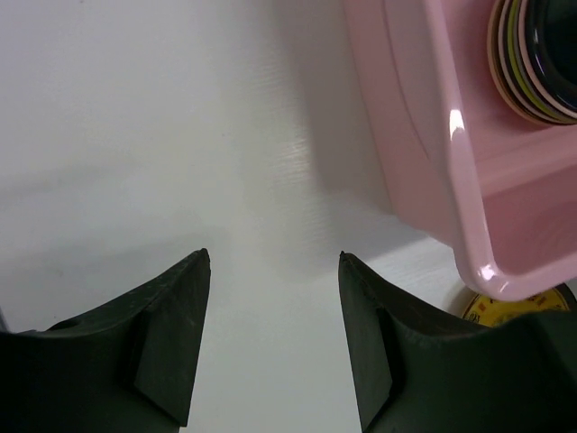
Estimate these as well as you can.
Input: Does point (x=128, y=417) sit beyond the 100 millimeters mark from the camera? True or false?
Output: false
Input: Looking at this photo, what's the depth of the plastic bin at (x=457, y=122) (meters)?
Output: 0.175
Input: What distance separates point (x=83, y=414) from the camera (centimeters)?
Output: 6.2
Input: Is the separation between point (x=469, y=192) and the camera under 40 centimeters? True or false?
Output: true
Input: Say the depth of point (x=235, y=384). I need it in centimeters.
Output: 32.3
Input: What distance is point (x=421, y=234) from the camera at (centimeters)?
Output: 33.8
